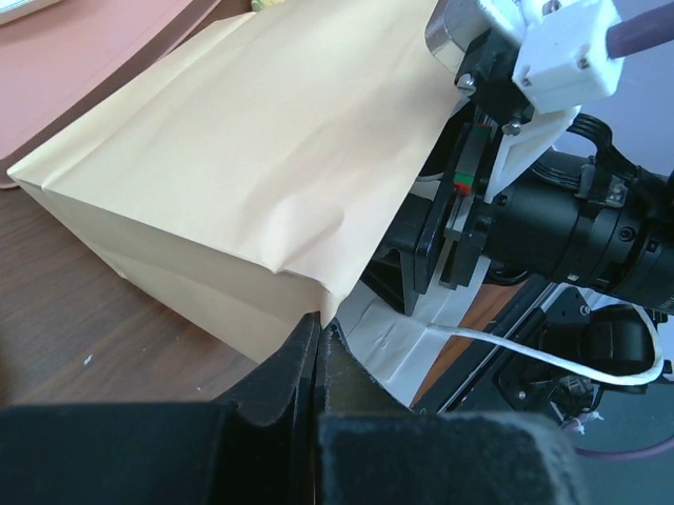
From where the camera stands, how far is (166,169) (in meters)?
0.188

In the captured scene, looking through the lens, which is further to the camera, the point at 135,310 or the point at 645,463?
the point at 645,463

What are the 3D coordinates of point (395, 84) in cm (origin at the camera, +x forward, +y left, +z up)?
(18.1, -2.3, 7.6)

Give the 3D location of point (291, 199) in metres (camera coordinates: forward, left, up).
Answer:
(0.151, 0.019, 0.021)

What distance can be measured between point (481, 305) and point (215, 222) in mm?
418

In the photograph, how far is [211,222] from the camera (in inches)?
6.20

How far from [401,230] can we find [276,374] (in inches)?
3.32

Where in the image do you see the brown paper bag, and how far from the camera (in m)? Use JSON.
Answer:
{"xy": [242, 159], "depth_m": 0.175}

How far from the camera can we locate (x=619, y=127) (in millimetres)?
605

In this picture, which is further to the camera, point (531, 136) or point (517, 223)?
point (517, 223)

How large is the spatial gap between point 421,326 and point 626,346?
0.316 metres

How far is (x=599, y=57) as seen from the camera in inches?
3.40

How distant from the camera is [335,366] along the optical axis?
0.313ft

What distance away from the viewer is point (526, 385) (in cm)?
49.0

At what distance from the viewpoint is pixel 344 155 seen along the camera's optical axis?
0.161 meters

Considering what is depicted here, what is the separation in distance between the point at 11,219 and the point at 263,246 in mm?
293

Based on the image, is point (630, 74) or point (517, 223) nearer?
point (517, 223)

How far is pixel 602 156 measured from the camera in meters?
0.155
